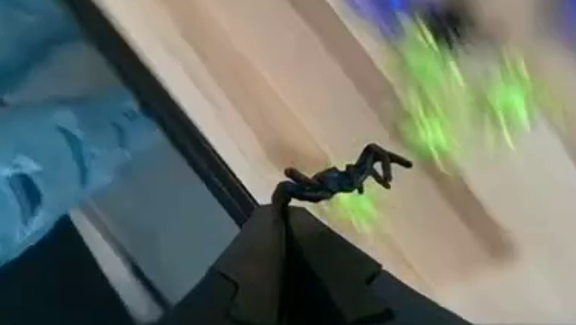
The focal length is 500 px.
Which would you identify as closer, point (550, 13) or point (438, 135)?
point (550, 13)

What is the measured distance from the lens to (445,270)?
22.0 cm

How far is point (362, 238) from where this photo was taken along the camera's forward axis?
0.232 metres

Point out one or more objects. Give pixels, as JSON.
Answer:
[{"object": "dark trinket", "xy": [293, 190]}]

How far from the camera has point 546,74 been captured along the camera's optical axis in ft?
0.549

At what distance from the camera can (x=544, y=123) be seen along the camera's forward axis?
0.175 metres

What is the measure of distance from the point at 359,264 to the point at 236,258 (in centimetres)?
1.9

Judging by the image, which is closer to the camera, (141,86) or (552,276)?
(552,276)

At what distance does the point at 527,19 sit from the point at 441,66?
30 millimetres

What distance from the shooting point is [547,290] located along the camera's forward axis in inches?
7.98

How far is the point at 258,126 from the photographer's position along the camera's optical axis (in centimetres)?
23.0

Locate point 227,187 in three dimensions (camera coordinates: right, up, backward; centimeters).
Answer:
(-3.2, -1.3, -25.6)

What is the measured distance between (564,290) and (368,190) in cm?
8.1

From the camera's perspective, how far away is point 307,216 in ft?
0.328

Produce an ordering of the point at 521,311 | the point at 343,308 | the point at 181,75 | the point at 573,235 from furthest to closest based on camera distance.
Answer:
the point at 181,75
the point at 521,311
the point at 573,235
the point at 343,308

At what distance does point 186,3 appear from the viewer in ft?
0.708

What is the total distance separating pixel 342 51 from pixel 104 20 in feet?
0.413

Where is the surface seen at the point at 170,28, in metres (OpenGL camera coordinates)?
(-0.055, 0.063, -0.226)
